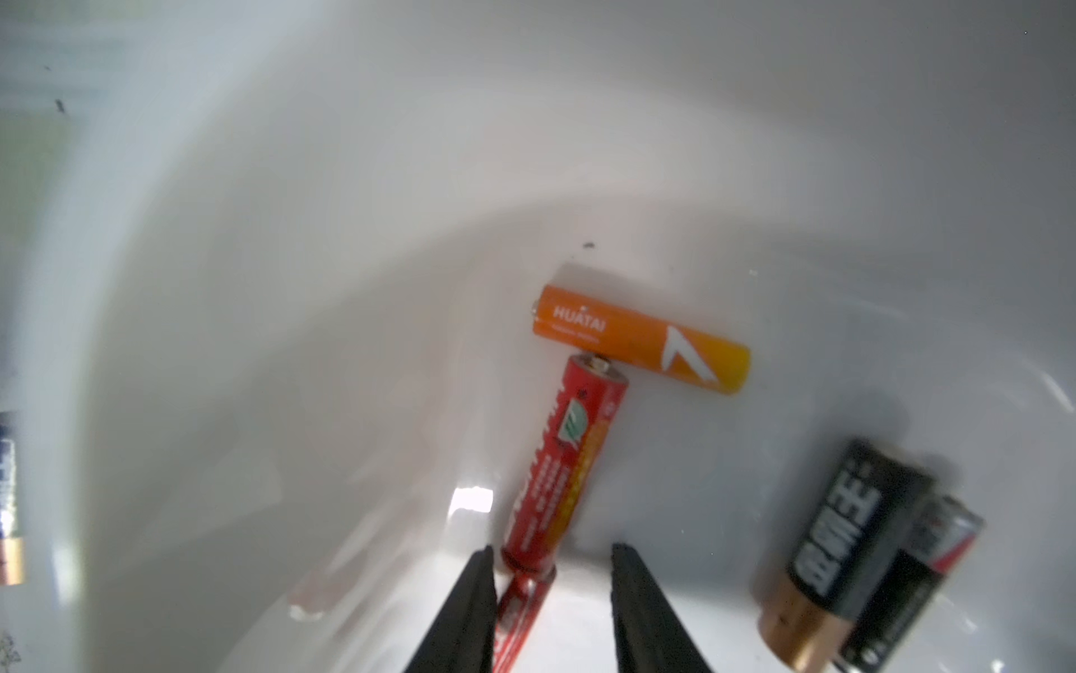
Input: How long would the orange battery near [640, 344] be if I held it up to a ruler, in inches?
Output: 1.9
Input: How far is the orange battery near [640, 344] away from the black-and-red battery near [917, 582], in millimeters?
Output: 77
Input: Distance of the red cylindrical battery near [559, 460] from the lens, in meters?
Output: 0.085
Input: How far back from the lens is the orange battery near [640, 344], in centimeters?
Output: 8.2
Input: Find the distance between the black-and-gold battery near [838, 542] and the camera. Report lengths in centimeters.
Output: 8.3
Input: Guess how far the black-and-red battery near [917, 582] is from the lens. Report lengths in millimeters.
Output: 82
